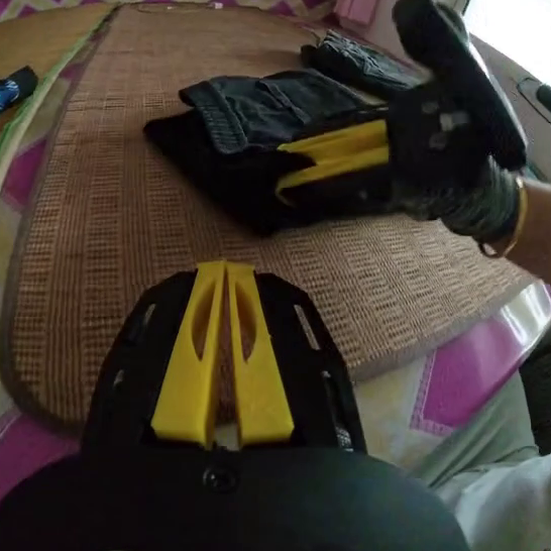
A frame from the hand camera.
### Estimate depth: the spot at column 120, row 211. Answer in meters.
0.309 m.

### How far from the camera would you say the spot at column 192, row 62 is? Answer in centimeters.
64.1 cm.

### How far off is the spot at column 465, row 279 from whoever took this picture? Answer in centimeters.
42.6 cm.

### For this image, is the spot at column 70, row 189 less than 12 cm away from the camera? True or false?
False.

